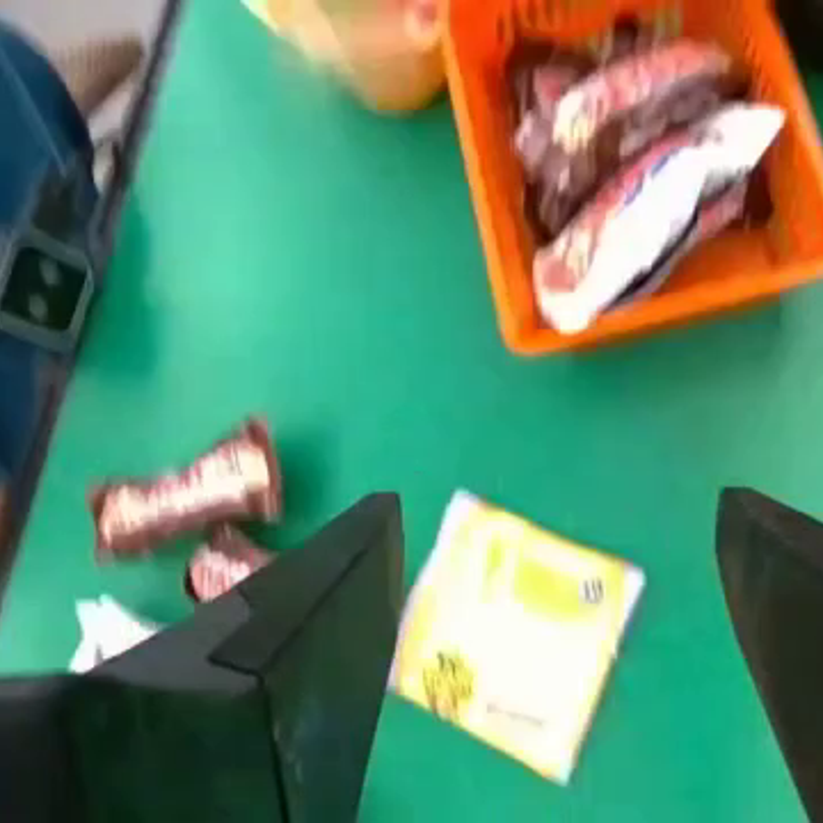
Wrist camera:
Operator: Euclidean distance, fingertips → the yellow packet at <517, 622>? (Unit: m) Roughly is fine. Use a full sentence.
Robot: Distance from the claw tips to the yellow packet at <517, 622> is estimated at 0.17 metres.
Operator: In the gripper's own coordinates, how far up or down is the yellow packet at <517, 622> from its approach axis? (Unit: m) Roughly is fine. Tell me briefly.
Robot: Move 0.11 metres down.
